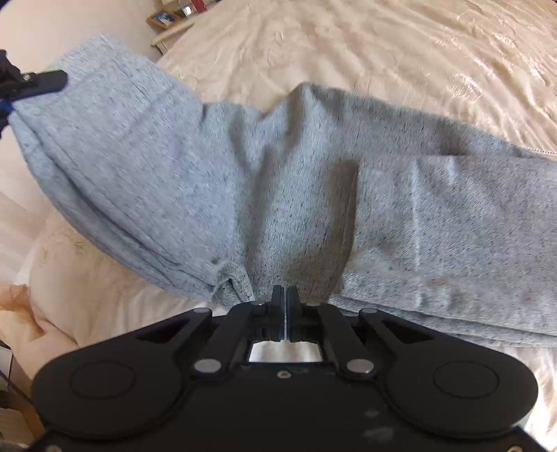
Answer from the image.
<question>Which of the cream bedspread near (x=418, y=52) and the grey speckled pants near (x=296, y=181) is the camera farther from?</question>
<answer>The cream bedspread.</answer>
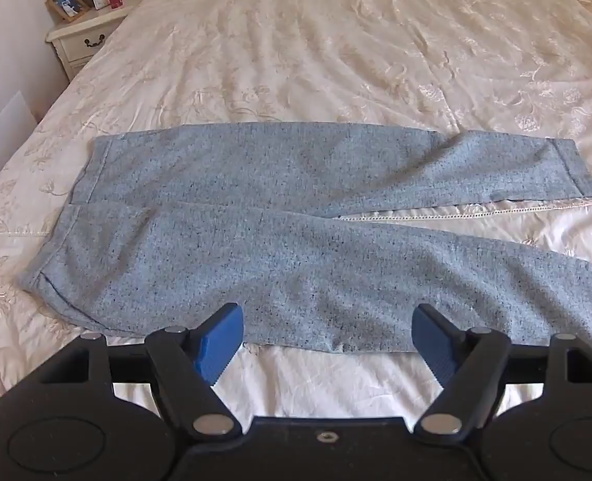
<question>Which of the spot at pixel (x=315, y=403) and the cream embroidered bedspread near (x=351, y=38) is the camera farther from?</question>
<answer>The cream embroidered bedspread near (x=351, y=38).</answer>
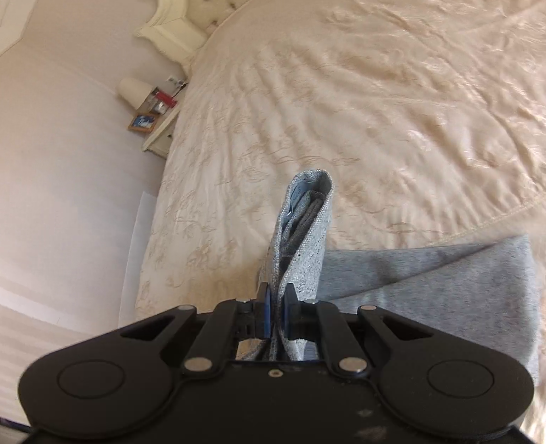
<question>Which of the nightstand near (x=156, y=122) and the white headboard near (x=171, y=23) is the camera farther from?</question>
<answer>The nightstand.</answer>
